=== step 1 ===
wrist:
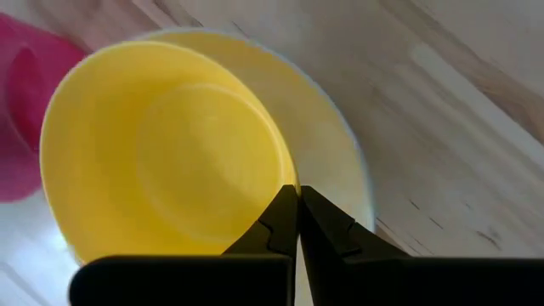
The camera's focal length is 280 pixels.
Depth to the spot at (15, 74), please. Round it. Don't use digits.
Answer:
Twenty-two centimetres.
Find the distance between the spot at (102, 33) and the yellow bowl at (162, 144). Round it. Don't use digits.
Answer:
Twelve centimetres.
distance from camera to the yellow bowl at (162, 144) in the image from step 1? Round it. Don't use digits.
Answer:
Sixteen centimetres.
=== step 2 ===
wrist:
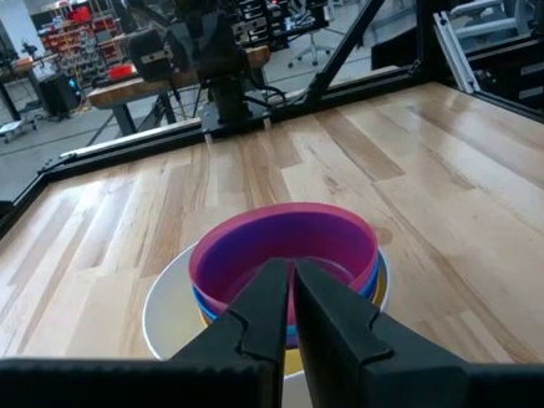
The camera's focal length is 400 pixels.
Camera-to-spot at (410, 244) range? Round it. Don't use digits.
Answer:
Thirty-six centimetres.
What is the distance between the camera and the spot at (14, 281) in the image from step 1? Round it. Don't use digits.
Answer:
Twenty-eight centimetres.
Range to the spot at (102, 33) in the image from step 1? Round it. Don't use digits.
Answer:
Twenty-one centimetres.
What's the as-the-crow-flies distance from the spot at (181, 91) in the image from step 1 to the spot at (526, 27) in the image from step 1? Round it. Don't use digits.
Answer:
Eighteen centimetres.
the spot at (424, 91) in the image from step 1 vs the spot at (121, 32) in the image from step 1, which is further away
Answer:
The spot at (121, 32) in the image from step 1.
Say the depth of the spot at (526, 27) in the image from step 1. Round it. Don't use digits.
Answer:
Fourteen centimetres.
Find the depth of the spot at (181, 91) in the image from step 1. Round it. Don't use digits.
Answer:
Fourteen centimetres.
